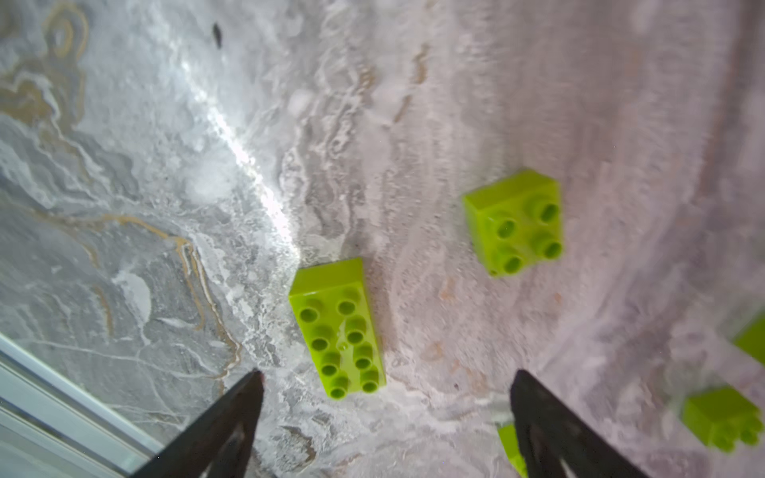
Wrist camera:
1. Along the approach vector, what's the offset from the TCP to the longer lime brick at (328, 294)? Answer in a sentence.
The axial distance from the jaws to the longer lime brick at (328, 294) is 0.028 metres.
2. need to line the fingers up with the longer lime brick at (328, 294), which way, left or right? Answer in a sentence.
Relative to the end effector, the longer lime brick at (328, 294) falls on the left.
